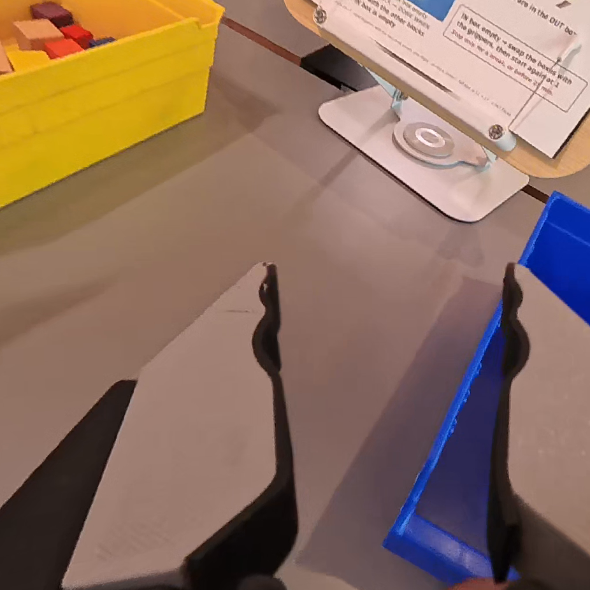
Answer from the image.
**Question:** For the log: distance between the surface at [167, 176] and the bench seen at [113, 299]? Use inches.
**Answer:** about 5.6 inches

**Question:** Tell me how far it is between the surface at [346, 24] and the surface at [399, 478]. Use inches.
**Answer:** about 14.9 inches

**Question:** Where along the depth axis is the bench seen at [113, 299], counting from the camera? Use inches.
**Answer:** about 15.3 inches

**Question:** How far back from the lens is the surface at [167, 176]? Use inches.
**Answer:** about 19.0 inches

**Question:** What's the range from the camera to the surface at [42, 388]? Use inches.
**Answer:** about 13.4 inches

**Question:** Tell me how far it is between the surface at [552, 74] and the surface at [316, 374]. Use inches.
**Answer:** about 11.9 inches

